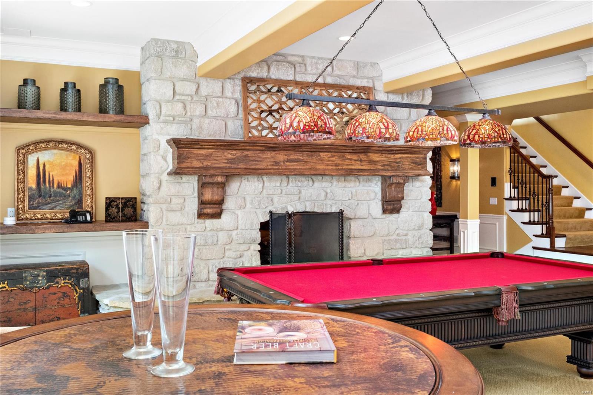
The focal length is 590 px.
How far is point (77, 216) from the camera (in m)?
6.11
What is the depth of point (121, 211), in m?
6.29
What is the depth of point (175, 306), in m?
1.03
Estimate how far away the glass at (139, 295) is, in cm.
117.4
